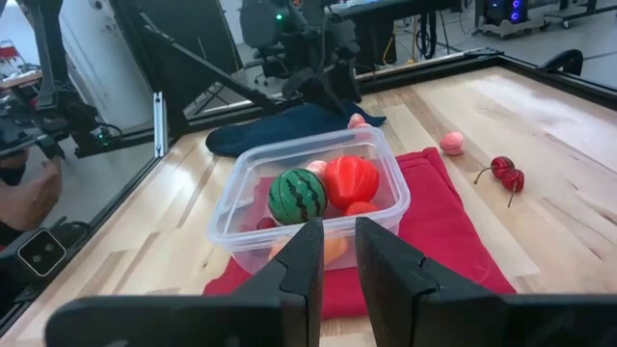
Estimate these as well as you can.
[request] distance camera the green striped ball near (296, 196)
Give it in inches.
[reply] About 12 in.
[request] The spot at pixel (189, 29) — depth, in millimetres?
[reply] 2920 mm, roughly.
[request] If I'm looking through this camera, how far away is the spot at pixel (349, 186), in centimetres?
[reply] It's roughly 32 cm from the lens.
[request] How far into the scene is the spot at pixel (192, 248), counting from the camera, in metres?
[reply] It's 0.36 m away.
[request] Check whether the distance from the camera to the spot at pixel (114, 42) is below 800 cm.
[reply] Yes
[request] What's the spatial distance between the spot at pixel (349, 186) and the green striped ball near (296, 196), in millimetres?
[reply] They're about 56 mm apart.
